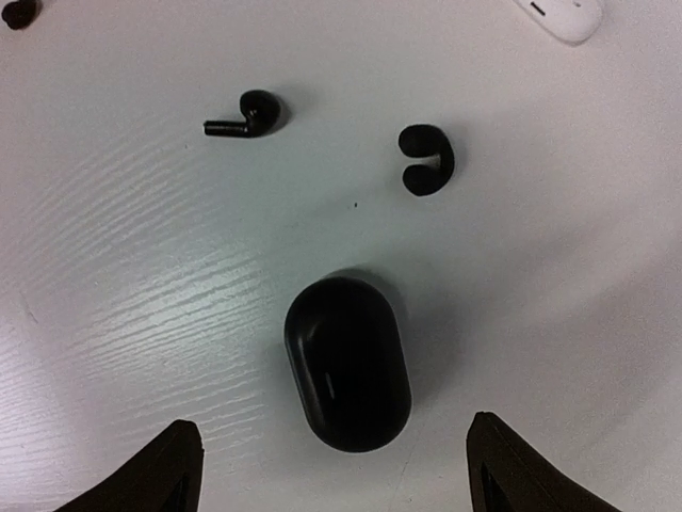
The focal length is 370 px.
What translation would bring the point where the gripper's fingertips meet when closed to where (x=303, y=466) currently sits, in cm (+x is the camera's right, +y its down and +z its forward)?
(-1.2, 3.9, 4.7)

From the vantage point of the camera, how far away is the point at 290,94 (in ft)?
0.445

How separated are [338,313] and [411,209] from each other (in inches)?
1.95

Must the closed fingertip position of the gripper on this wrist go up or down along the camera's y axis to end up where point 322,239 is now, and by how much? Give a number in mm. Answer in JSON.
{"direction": "up", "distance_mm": 59}

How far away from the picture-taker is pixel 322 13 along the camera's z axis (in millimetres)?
135

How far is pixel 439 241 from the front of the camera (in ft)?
0.457

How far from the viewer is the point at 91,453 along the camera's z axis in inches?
5.44

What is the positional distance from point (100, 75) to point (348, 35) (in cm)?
11.5

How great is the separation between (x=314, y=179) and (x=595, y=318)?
145 mm

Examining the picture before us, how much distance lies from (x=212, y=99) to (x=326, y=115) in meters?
0.047

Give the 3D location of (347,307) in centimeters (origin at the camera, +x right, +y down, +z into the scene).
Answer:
(0.5, 1.7, 12.3)

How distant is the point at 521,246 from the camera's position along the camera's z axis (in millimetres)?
141

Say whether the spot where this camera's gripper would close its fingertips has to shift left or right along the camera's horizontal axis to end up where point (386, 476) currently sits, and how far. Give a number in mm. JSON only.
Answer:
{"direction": "right", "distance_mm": 24}

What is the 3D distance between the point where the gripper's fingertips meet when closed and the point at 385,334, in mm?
43

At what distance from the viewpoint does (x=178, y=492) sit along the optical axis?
0.080 m

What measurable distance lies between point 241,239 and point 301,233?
0.91 inches

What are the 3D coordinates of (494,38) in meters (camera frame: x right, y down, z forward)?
(0.075, -0.101, 0.138)

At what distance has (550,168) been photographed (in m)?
0.140

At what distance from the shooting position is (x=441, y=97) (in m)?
0.138

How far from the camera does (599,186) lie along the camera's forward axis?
141mm

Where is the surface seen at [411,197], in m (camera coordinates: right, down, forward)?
(0.030, -0.023, 0.138)

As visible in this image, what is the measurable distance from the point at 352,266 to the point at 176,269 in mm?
69
